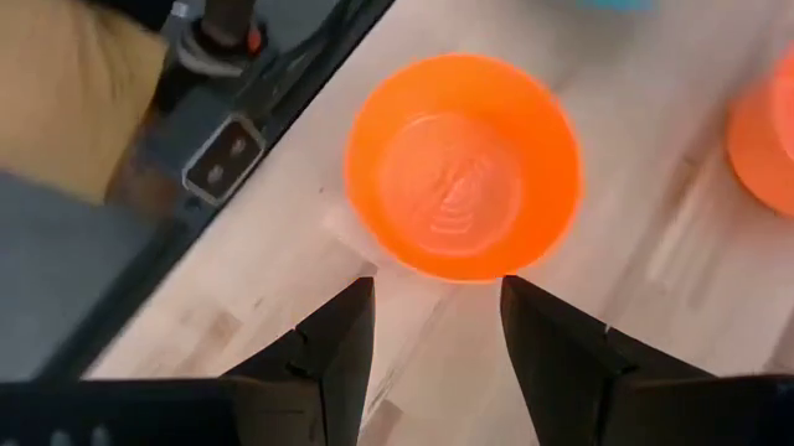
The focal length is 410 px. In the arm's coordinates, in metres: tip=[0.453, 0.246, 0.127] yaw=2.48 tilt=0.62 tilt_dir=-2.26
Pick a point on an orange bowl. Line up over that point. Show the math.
Orange bowl: at (464, 172)
Spot straight below the gripper: (418, 312)
Offset right in the picture ≈ 0.028 m
Offset up in the picture ≈ 0.083 m
Picture right, in the arm's axes = (cos(yaw), sin(yaw)) = (cos(2.48), sin(2.48)) = (-0.789, 0.614)
Picture up, in the arm's axes = (-sin(yaw), cos(yaw)) = (-0.614, -0.789)
Move = offset right * picture right + offset up * picture up = 0.028 * (-0.789, 0.614) + 0.083 * (-0.614, -0.789) = (-0.073, -0.048) m
Goal = tip + move = (0.453, 0.246) + (-0.073, -0.048) = (0.380, 0.198) m
Distance to move = sqrt((-0.073)^2 + (-0.048)^2) = 0.087 m
Lined up to begin with (within 0.02 m)? 0.087 >= 0.02, so no
